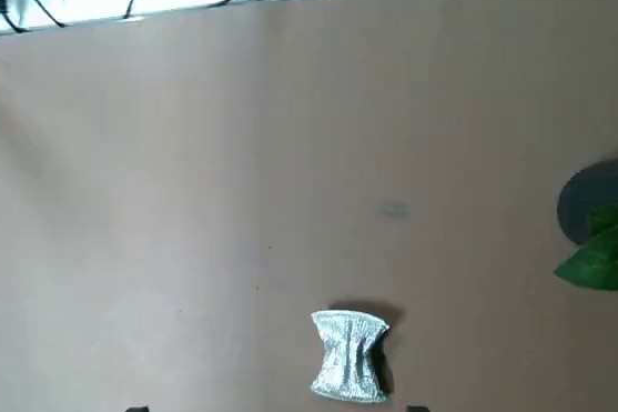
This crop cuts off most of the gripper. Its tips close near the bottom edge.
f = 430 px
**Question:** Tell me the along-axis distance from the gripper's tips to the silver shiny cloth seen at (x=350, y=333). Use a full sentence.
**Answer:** Along the gripper's pointing direction, the silver shiny cloth seen at (x=350, y=333) lies ahead of the fingertips by 361 mm.

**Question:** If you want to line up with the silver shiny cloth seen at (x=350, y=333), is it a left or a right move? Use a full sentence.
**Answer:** Horizontally, the silver shiny cloth seen at (x=350, y=333) is offset from the gripper to the right.

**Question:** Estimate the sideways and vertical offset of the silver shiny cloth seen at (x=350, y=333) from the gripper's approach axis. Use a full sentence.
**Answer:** To line the gripper up with the silver shiny cloth seen at (x=350, y=333) in its own frame, it should move 61 mm to the right and 76 mm down.

